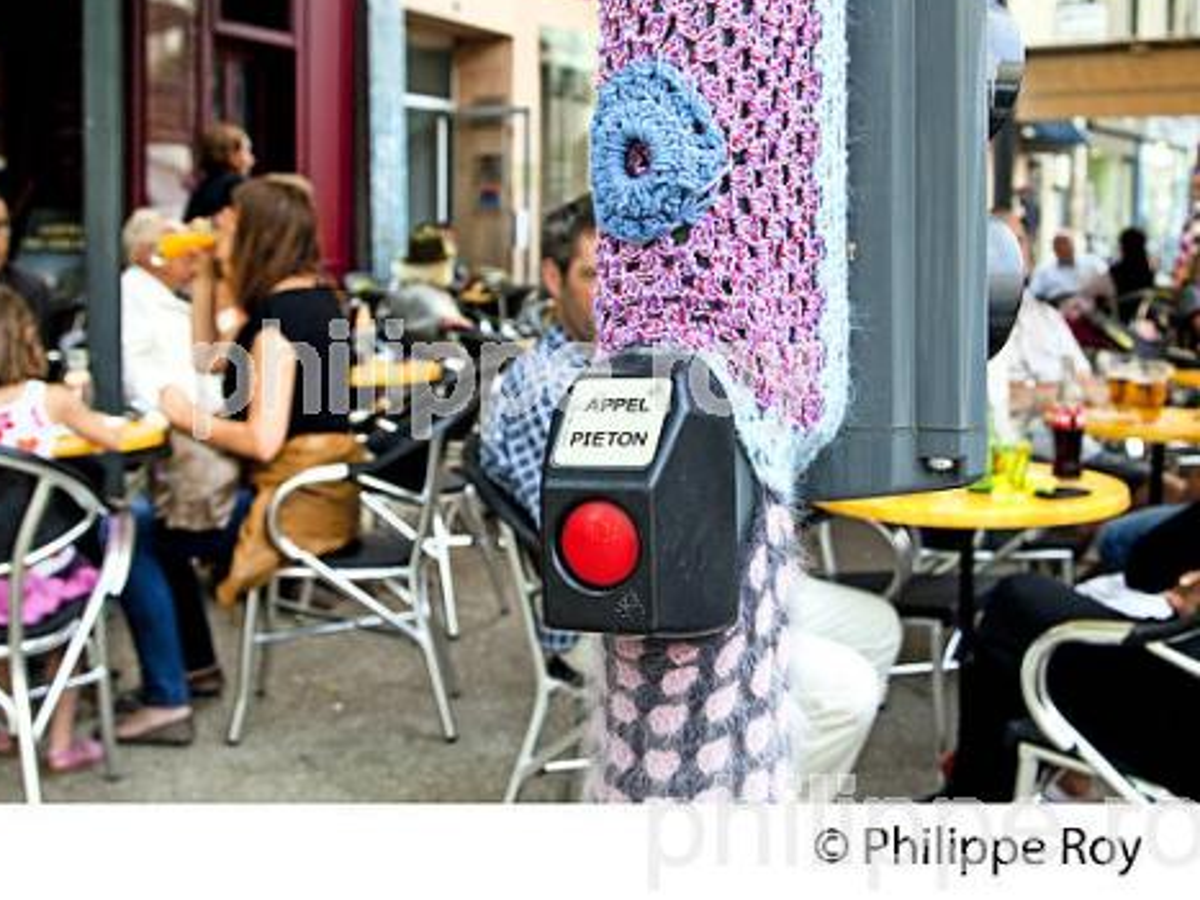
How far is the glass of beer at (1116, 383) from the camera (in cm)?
488.7
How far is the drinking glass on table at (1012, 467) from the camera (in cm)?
362.5
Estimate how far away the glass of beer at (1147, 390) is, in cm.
475.8
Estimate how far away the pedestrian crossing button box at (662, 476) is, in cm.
83.1
